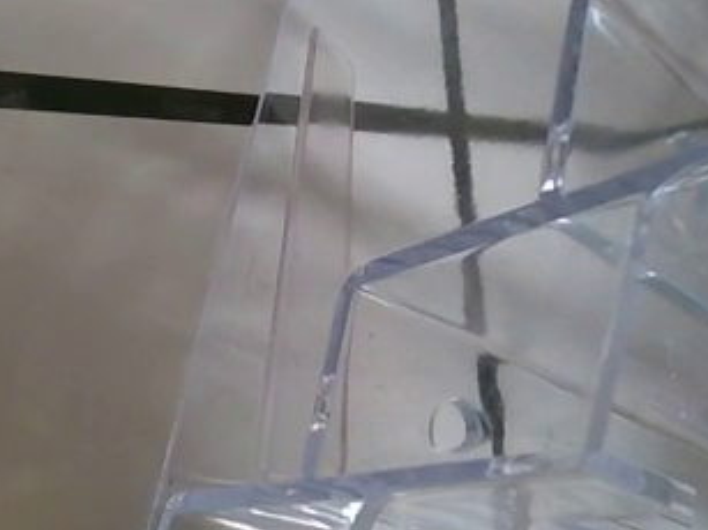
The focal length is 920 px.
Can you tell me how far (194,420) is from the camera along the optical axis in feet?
0.342

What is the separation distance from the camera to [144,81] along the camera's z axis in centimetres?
10.4

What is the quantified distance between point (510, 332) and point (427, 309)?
17mm

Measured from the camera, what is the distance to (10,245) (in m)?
0.091

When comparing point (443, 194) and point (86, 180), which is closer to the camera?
point (86, 180)

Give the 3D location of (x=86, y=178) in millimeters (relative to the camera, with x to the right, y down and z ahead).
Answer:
(-29, -10, 98)

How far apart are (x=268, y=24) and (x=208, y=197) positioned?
0.025 meters

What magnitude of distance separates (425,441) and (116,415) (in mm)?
48

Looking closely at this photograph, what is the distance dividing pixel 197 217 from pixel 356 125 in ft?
0.097

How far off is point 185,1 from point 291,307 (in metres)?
0.040

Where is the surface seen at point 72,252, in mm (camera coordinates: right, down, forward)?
(-31, -1, 96)

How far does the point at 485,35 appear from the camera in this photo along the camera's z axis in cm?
14.6

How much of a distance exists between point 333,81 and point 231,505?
0.057 m

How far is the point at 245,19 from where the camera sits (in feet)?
0.377

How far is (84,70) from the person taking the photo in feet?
0.325

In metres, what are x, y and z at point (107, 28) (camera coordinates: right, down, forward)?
(-0.028, -0.027, 0.101)

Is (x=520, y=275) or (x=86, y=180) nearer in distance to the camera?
(x=86, y=180)

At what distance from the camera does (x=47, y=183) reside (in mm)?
95

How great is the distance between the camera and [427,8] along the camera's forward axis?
0.452ft

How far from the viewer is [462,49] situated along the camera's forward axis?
5.58 inches

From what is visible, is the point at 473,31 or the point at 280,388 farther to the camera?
the point at 473,31
